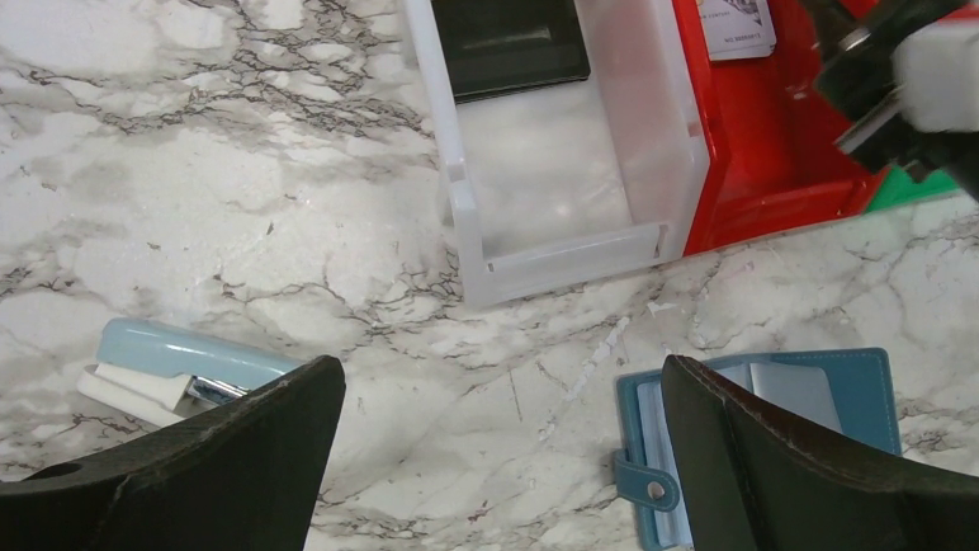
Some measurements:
Scanning the photo from right to left, which object comes up first: the white VIP card at column 722, row 12 or the light blue stapler at column 165, row 373?
Options: the white VIP card | the light blue stapler
the white VIP card
Would sliding the white VIP card at column 722, row 12 leftward in the image start closing the horizontal gap to the light blue stapler at column 165, row 373?
Options: yes | no
yes
